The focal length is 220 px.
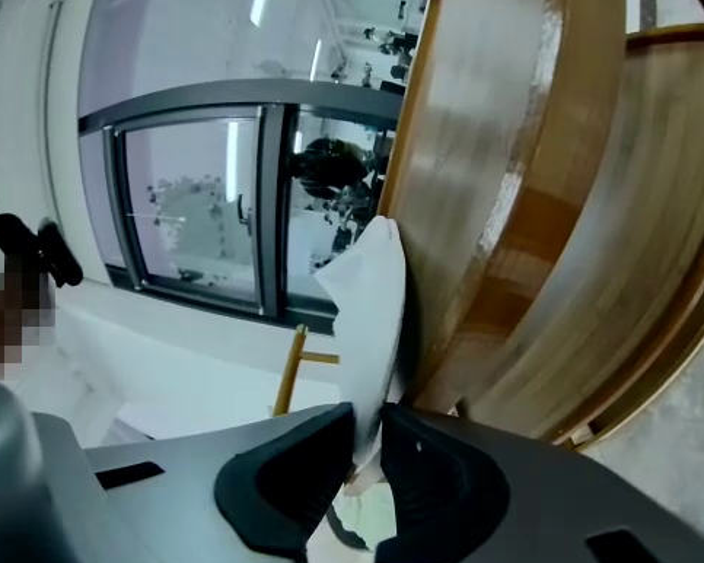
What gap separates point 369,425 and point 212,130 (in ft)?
3.295

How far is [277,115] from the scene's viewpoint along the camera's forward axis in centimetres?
60.4

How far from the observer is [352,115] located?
60.6cm

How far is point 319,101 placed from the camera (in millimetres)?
548

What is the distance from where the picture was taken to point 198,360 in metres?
0.824

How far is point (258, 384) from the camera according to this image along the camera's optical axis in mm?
866

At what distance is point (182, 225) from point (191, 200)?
13.7 cm

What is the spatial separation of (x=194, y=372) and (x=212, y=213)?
0.741 meters

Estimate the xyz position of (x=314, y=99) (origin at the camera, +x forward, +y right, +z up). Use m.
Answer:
(0.547, -0.115, 0.533)

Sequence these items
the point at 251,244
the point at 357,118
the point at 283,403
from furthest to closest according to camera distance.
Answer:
the point at 251,244
the point at 357,118
the point at 283,403

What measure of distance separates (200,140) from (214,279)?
628 millimetres

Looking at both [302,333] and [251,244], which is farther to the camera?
[251,244]

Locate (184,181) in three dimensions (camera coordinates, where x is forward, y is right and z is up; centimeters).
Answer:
(76.3, -69.8, 42.4)

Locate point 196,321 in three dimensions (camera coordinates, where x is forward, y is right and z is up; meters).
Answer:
(0.938, -0.759, -0.184)

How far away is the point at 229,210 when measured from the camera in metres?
0.820

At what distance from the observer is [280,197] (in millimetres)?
774

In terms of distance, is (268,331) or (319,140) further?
(268,331)

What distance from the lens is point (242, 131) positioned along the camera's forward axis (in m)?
0.669

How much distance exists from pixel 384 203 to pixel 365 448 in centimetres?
28.9

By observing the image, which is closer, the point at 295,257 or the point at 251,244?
the point at 251,244

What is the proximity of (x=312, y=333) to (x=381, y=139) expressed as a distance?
86.5 cm

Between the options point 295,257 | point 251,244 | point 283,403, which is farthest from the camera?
point 295,257

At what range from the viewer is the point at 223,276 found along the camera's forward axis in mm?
995
